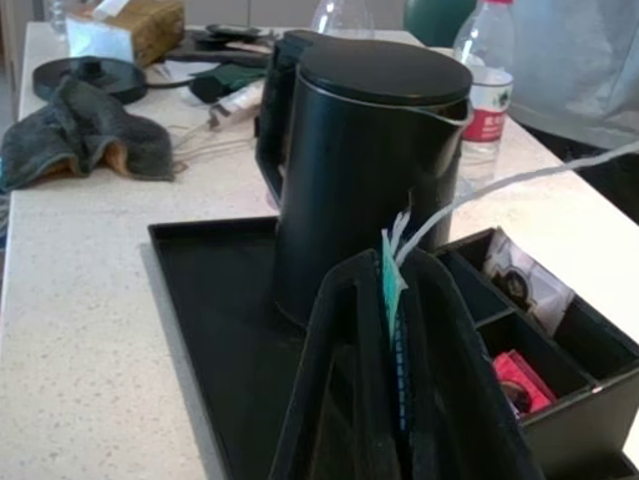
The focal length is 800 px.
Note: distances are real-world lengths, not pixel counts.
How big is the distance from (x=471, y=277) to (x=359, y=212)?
0.093m

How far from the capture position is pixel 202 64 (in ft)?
3.759

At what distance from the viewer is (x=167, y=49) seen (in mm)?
1132

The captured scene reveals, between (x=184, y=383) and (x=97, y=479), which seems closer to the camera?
(x=97, y=479)

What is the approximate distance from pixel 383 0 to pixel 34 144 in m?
1.818

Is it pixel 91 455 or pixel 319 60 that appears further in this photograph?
pixel 319 60

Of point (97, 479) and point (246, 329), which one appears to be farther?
point (246, 329)

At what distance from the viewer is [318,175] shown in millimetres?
583

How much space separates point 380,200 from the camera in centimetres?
57.5

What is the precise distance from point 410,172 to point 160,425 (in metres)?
0.245

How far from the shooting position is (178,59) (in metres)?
1.142

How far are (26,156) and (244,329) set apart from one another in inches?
13.16

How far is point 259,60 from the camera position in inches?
45.82

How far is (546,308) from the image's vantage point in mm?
524

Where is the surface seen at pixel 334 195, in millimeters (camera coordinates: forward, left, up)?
(581, -11, 31)

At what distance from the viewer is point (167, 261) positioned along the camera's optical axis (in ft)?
2.355

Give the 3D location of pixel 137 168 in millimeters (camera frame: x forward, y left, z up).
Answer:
(871, 197, 75)
